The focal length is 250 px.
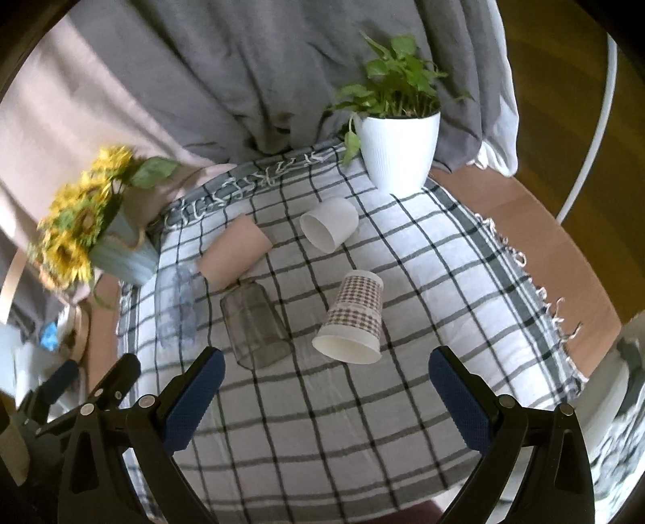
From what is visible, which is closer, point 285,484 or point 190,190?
point 285,484

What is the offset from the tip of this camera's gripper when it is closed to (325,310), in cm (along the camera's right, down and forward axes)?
(-0.3, 0.9, 19.6)

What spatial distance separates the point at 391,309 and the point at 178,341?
1.076 feet

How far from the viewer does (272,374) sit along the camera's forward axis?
0.957 ft

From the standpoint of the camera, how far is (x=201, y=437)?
0.255 metres

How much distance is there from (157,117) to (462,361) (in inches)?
27.03

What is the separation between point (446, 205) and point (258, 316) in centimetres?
34.7

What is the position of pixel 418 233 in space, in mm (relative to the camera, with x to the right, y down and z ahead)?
(141, -65, 360)

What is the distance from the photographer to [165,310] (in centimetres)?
37.3

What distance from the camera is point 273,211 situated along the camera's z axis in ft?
1.467

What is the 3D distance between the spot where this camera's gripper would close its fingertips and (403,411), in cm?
18.2

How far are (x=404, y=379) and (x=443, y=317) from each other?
9.2 centimetres

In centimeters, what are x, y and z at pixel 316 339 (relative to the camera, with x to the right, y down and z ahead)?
(-1.1, 6.6, 25.6)

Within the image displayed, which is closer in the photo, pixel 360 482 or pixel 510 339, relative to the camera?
pixel 360 482

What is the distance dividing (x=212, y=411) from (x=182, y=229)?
0.396m

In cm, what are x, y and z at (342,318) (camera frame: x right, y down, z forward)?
(1.6, 4.2, 24.6)

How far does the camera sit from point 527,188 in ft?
1.243

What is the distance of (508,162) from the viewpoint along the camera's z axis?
1.267 ft

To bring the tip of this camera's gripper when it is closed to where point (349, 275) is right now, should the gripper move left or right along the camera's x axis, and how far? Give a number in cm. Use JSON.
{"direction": "right", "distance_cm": 2.6}

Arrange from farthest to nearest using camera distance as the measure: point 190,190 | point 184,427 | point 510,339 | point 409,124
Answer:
point 190,190 → point 409,124 → point 510,339 → point 184,427

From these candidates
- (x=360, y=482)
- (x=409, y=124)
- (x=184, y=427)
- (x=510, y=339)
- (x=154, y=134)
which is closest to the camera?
(x=184, y=427)

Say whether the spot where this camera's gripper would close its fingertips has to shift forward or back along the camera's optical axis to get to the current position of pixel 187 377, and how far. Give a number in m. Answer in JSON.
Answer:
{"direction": "back", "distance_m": 0.051}

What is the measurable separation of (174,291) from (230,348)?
176mm

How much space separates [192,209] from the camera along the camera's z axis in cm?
48.7

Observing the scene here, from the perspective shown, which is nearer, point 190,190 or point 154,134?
point 154,134

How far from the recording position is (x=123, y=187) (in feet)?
1.169

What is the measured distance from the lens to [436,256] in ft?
1.093
